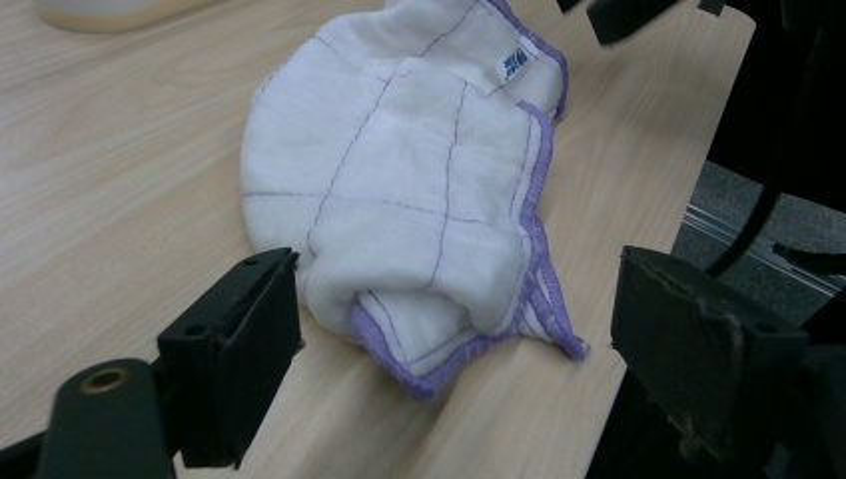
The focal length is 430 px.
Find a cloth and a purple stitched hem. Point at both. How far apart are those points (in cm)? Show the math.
Cloth: pixel (398, 150), depth ≈ 17.6 cm
Purple stitched hem: pixel (515, 22), depth ≈ 23.7 cm
Difference in the image plane ≈ 10.4 cm
Depth difference = 23.7 - 17.6 = 6.1 cm
Distance = √(difference in the image plane² + depth difference²) = √(10.4² + 6.1²) = 12.1 cm
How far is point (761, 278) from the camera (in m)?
1.05
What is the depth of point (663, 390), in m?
0.08
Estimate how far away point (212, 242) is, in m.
0.17
